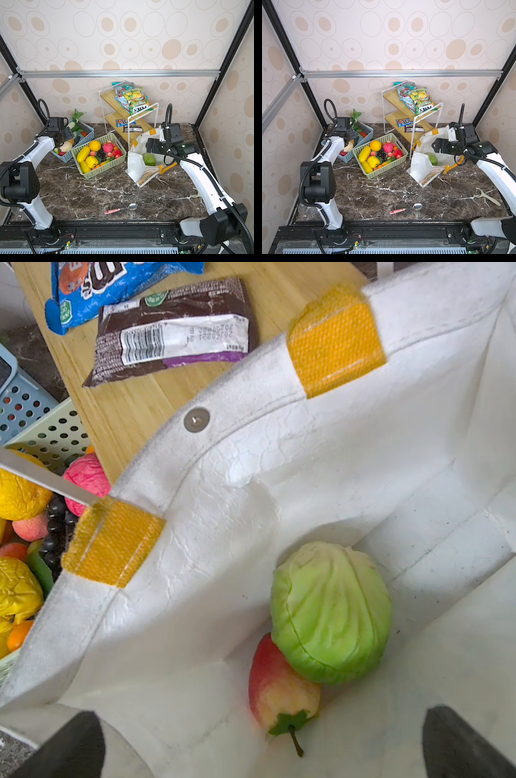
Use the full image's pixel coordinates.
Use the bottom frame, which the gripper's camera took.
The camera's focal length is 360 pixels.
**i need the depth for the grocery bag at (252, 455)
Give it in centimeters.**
20.3 cm

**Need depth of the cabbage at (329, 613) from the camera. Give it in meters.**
0.240 m

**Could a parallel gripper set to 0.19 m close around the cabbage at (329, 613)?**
Yes

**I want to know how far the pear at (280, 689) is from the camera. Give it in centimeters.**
27.7 cm

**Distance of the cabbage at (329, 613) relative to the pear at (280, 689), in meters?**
0.079 m

